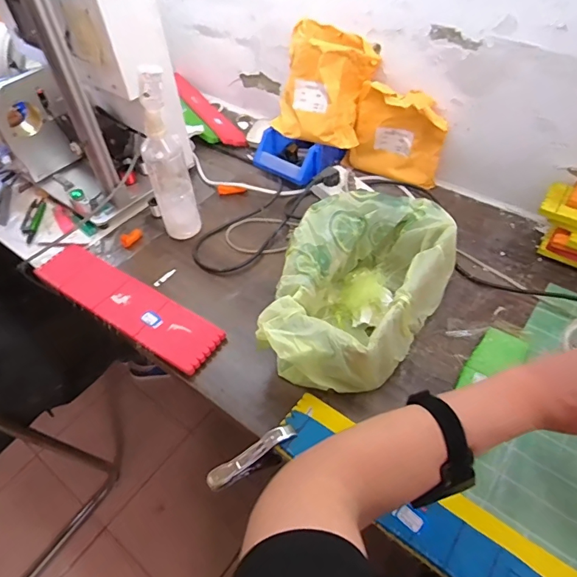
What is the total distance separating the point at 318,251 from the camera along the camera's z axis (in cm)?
59.7

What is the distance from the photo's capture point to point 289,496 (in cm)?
34.0

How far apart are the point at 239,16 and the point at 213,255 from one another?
1.665 ft

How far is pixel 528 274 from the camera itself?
0.693 meters

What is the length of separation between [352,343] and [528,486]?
25.2cm

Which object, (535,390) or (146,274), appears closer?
(535,390)

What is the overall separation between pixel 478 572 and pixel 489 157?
0.607 metres

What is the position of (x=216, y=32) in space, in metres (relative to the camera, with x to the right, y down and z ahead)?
(-0.153, -0.543, 0.942)

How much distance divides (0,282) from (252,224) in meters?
0.463

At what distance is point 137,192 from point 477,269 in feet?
2.102

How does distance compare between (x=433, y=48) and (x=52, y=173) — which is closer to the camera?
(x=433, y=48)

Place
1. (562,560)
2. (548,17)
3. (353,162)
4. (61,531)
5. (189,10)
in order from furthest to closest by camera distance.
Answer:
(61,531)
(189,10)
(353,162)
(548,17)
(562,560)

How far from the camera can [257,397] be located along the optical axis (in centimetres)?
58.3

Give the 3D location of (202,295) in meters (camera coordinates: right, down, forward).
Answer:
(-0.135, 0.011, 0.699)

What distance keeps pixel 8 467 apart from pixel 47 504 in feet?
0.498

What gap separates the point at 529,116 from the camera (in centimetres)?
66.5

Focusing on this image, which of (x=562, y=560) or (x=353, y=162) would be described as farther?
(x=353, y=162)

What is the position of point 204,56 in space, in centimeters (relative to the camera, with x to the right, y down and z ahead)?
(-19.0, -52.6, 101.0)

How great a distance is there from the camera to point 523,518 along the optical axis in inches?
18.95

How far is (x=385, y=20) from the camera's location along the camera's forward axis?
0.714 m

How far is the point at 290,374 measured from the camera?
1.966ft

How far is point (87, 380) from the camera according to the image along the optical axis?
0.870 meters

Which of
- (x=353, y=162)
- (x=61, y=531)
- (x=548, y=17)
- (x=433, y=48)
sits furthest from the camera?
(x=61, y=531)
